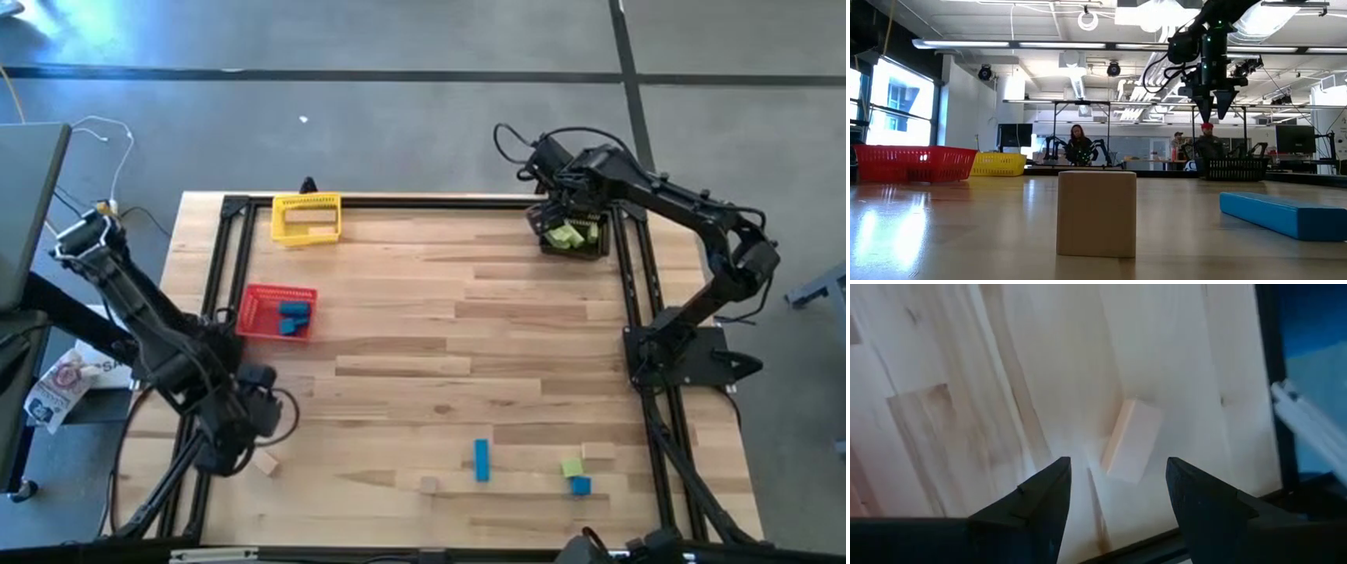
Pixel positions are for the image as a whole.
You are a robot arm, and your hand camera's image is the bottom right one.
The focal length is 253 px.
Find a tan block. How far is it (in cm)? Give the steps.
Position in the image: (1131, 439)
Endpoints: (1117, 479), (1146, 403)
Span in pixels = sqrt((1146 - 1117)^2 + (479 - 403)^2) = 81 px
Actual span: about 7.3 cm
Distance = focal length * actual span / span in pixels = 253 * 7.3 / 81 = 22.8 cm
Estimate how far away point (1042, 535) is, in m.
0.067
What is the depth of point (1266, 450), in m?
0.265
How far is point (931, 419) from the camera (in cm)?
19.8
